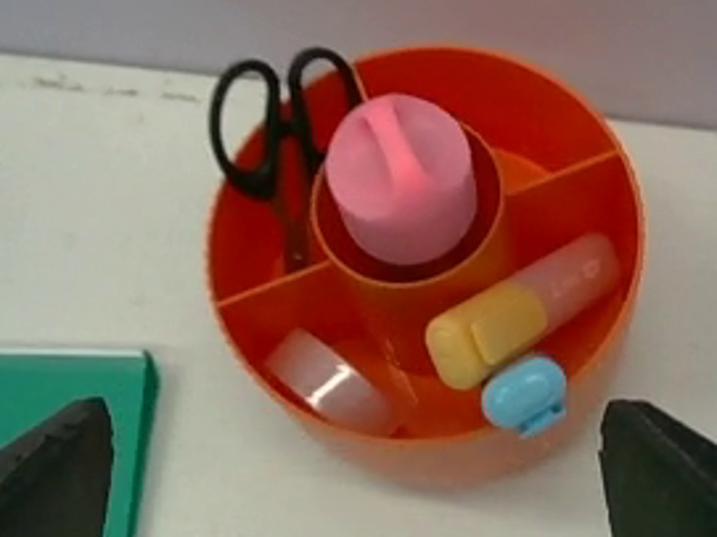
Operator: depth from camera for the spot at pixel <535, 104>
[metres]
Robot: 0.382 metres
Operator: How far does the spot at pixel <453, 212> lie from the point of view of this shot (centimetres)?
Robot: 30.2 centimetres
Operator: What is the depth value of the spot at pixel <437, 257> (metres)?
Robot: 0.317 metres
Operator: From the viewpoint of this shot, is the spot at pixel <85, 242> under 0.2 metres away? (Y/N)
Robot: N
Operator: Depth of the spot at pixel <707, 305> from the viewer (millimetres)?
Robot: 419 millimetres
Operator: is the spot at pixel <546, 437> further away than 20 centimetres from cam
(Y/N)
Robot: Y
